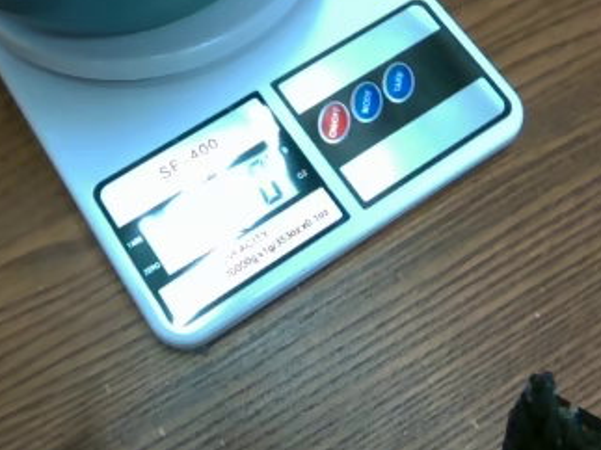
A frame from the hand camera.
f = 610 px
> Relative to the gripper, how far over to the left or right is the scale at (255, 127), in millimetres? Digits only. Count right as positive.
+10
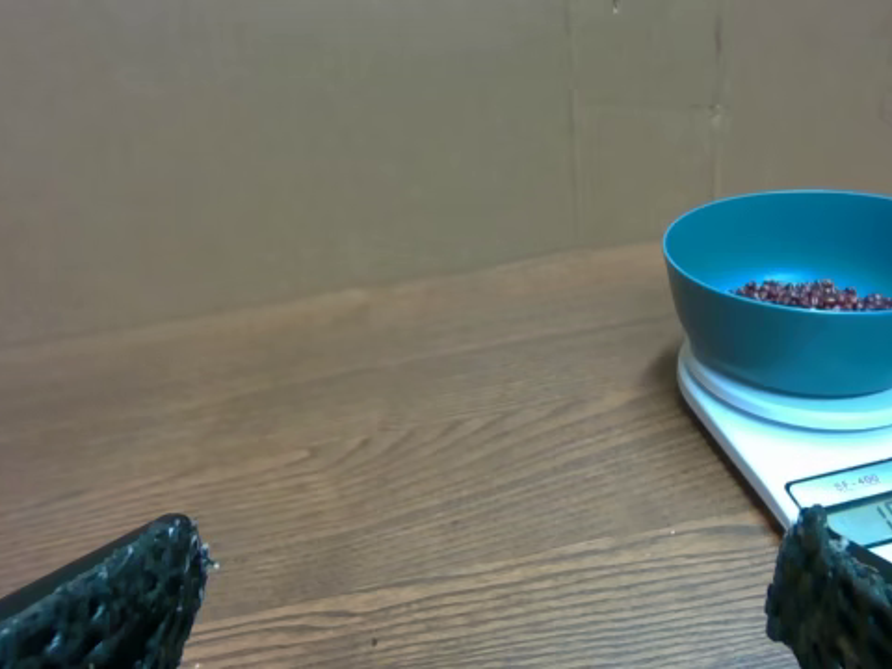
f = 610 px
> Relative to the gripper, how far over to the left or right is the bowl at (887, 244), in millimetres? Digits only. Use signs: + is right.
+243
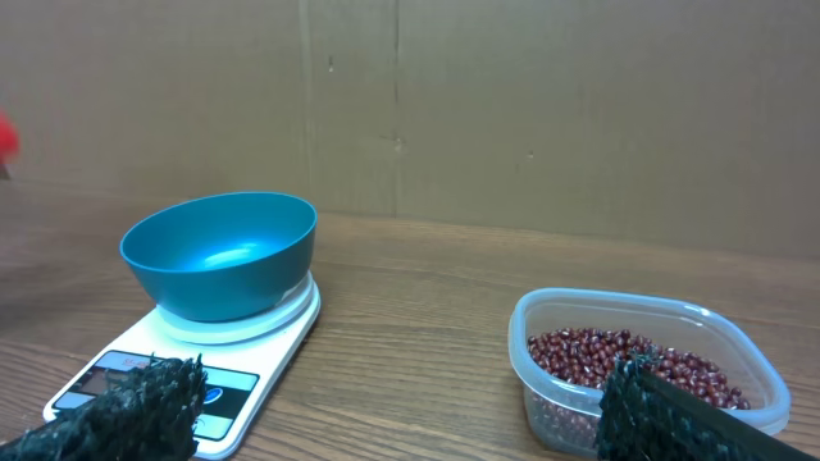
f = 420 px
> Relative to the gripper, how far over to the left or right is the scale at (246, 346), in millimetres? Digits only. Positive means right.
-135
